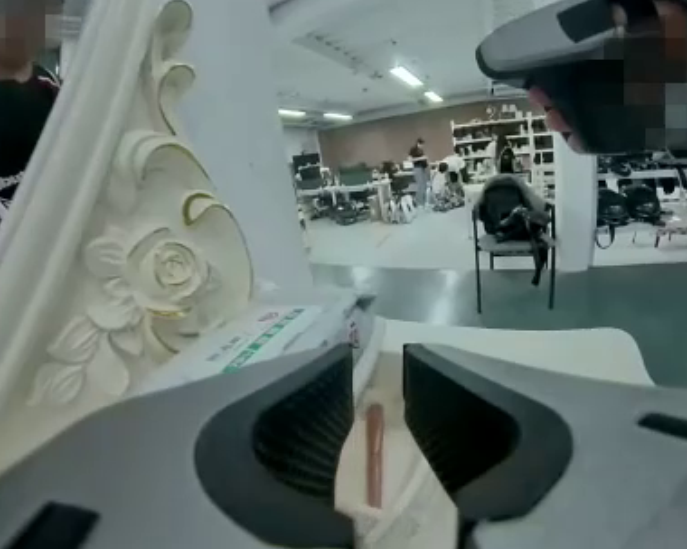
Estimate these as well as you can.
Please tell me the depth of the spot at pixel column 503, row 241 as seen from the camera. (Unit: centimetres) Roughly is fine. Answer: 139 cm from the camera.
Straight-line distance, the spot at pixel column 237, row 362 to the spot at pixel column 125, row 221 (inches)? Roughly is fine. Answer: Looks like 5 in.
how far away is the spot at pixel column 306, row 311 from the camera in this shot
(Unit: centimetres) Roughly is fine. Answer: Around 22 cm.
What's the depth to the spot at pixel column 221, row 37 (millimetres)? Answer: It's about 232 mm away.
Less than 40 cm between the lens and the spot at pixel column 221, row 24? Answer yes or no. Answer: yes
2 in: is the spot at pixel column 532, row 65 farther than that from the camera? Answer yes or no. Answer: yes
